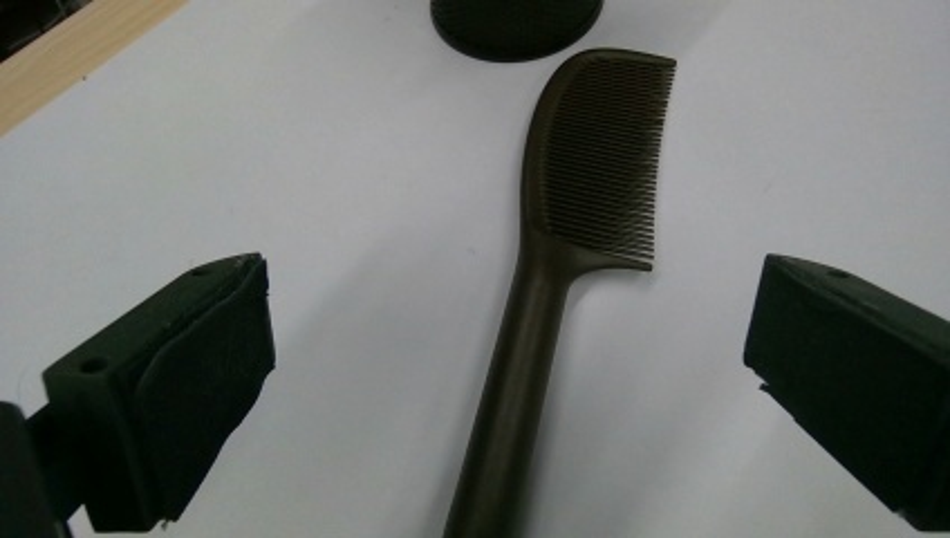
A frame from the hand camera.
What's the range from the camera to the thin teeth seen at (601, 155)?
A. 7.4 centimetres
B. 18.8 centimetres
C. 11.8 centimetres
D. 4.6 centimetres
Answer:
B. 18.8 centimetres
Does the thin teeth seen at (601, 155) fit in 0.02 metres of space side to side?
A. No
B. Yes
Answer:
A. No
